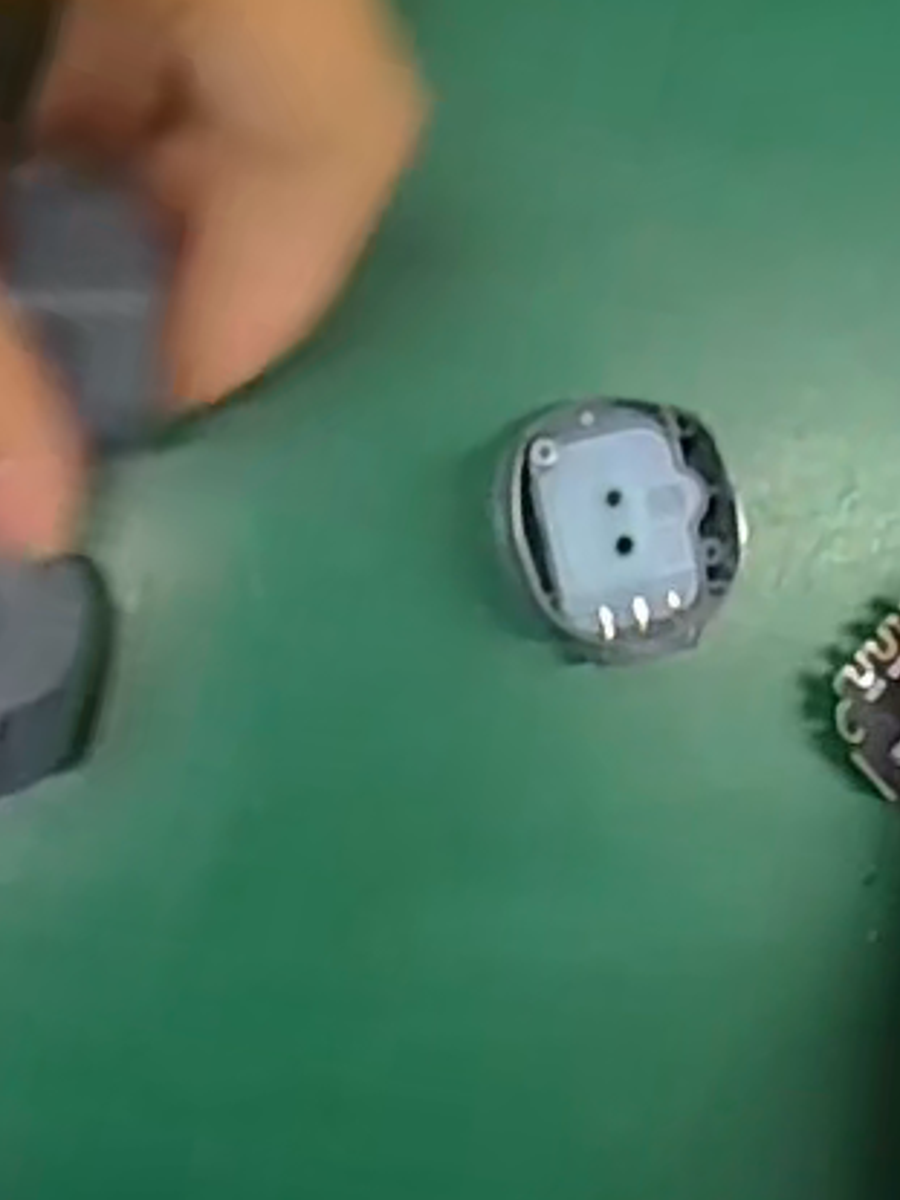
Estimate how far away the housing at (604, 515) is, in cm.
18.2
